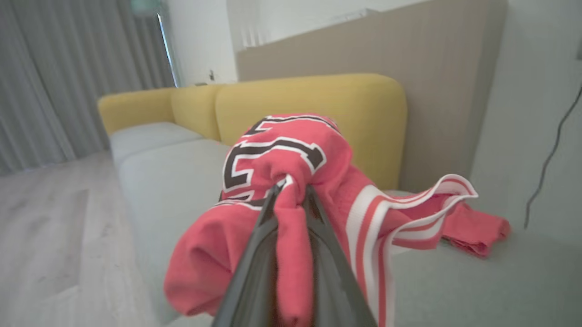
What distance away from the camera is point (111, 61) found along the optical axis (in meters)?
2.579

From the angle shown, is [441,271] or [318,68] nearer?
[441,271]

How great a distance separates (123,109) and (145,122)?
0.217 metres

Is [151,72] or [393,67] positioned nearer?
[393,67]

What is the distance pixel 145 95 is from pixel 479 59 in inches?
103.49

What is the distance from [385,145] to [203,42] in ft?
6.602

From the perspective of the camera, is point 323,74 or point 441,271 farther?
point 323,74

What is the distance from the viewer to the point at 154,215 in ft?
2.116

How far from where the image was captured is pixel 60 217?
1.331 metres

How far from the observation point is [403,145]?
0.872 meters

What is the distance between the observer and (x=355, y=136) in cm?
69.7

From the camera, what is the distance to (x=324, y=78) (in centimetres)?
82.0

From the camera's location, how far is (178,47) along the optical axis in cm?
254.5

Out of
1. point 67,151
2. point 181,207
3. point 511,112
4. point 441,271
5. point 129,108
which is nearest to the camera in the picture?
point 441,271

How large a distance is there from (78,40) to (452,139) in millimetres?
3621

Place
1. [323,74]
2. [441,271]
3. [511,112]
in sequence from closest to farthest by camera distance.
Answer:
[441,271], [511,112], [323,74]

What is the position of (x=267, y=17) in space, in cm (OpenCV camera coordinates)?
(-17.8, -114.4, 159.7)

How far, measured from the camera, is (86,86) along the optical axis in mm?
2492

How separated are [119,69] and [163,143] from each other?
6.887 feet

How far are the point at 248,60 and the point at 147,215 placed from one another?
1299 millimetres

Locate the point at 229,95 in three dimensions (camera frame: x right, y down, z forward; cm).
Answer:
(-36.4, -46.1, 130.0)

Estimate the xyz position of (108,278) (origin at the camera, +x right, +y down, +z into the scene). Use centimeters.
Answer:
(-74.3, 42.9, 87.1)

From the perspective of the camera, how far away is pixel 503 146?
2.706 feet
